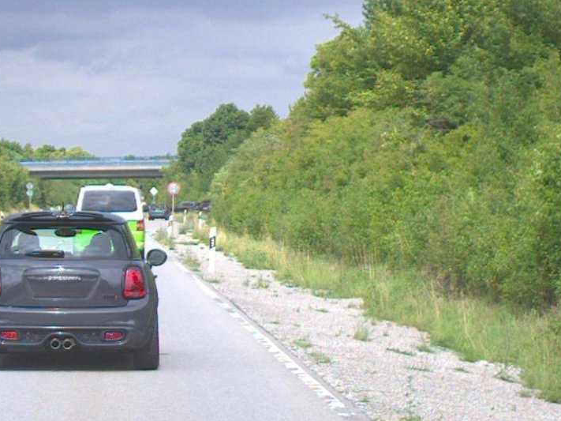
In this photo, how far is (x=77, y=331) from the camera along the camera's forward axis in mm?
22526

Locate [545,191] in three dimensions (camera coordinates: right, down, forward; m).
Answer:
(4.04, -0.29, 41.53)

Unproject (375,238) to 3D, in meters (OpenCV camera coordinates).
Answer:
(2.09, 0.61, 59.12)

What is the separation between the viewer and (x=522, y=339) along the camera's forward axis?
31998mm

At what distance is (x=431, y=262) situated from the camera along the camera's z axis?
168ft

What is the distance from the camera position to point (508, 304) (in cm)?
3679

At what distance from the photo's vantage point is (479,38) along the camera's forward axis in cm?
5988

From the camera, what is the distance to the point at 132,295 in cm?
2264

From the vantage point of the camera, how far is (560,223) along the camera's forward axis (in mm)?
33906

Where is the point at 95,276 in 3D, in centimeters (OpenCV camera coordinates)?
(-155, 55, 2274)

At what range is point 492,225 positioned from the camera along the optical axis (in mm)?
41039

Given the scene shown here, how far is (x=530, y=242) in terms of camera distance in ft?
117
